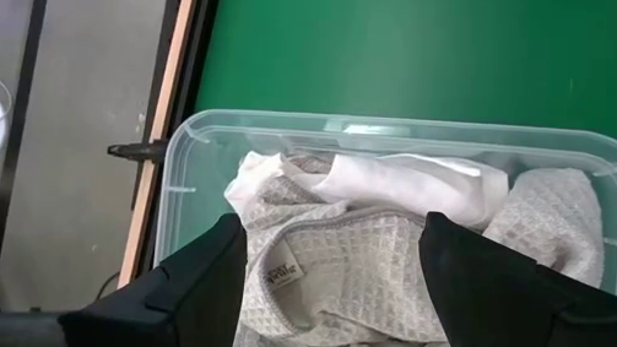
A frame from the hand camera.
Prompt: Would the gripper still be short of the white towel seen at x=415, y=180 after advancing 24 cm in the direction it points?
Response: No

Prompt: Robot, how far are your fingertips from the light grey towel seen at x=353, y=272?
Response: 12.2 cm

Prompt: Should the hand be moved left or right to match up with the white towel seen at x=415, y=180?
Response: Right

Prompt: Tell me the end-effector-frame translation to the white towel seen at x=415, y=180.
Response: Right 5.8 cm, down 3.0 cm and forward 11.4 cm

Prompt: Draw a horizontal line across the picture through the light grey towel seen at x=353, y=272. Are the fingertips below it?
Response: No

